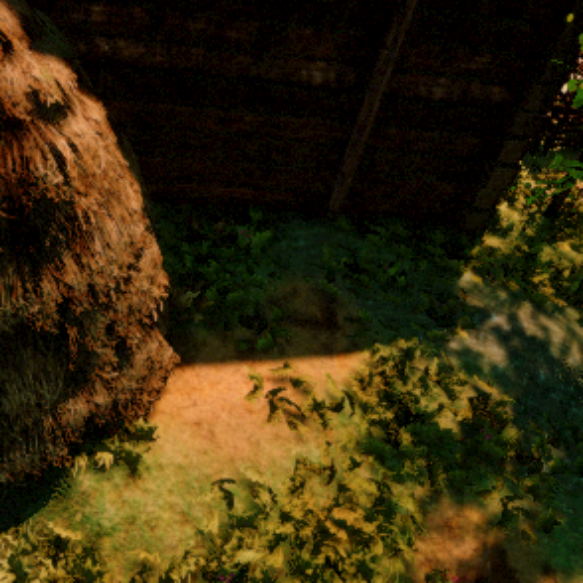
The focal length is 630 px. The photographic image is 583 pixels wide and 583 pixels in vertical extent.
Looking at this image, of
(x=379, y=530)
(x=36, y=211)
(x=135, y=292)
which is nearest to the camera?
(x=36, y=211)

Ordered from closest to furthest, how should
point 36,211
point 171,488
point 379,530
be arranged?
point 36,211 < point 171,488 < point 379,530

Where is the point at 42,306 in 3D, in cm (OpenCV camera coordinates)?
(-164, 10, 402)

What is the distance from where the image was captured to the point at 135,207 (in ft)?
15.4

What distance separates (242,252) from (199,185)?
1199mm

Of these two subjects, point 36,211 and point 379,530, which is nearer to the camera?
point 36,211

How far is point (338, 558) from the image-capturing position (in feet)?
18.1

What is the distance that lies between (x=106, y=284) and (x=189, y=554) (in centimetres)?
224

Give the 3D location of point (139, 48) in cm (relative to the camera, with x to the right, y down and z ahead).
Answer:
(-167, -264, 674)

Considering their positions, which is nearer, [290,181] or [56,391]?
[56,391]

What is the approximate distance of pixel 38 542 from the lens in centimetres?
462

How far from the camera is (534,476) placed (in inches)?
265

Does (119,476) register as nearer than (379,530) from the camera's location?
Yes

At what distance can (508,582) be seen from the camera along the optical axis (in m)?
5.82

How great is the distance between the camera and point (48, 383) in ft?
14.2

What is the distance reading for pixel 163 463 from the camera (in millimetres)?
5116

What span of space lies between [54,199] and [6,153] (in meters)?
0.38

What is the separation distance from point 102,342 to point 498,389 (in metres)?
4.74

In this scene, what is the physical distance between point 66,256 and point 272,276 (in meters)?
3.64

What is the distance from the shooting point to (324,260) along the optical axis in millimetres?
8061

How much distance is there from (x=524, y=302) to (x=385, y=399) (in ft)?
9.33

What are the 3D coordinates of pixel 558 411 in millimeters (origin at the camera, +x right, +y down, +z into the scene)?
(3039, 1384, 7657)

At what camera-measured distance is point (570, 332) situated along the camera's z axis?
8.46 metres
